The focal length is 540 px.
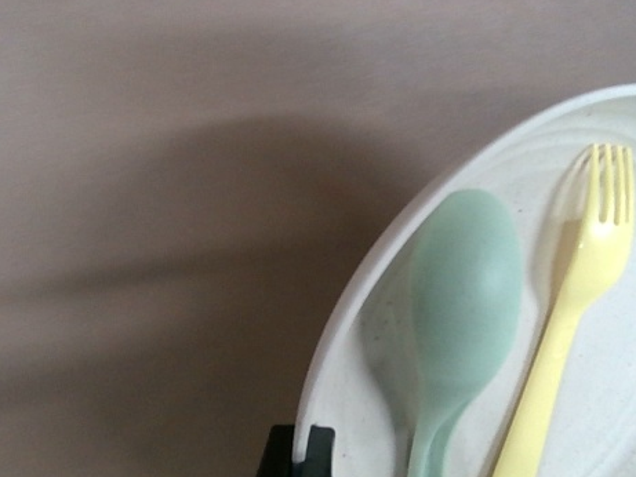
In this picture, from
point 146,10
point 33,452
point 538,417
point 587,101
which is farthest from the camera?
point 33,452

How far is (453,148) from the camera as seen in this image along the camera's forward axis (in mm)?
268

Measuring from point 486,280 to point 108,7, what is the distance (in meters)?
0.17

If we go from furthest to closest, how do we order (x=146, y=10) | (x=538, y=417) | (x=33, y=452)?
(x=33, y=452) → (x=146, y=10) → (x=538, y=417)

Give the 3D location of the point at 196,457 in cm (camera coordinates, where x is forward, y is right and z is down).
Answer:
(26.2, -6.1, 11.0)

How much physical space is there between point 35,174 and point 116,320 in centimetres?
6.8

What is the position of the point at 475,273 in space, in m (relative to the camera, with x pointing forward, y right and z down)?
(0.147, 0.044, 0.010)

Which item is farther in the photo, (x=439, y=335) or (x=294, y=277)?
(x=294, y=277)

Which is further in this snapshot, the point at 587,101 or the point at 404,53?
the point at 404,53

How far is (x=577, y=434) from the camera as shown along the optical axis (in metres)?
0.20

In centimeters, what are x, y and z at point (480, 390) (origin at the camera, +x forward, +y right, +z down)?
(16.0, 5.0, 4.7)

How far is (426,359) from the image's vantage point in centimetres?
15.6

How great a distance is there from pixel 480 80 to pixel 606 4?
8.3 centimetres

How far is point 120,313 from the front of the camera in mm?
232

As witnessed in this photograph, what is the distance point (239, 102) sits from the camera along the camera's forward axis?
0.748 feet

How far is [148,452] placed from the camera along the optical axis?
25.3 centimetres

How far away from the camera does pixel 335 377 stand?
15.3 cm

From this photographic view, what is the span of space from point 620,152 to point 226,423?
0.684ft

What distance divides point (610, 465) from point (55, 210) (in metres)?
0.24

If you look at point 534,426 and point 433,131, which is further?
point 433,131

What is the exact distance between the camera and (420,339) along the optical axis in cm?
15.6

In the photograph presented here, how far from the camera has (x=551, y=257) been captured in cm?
17.1

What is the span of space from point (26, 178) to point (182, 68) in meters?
0.07
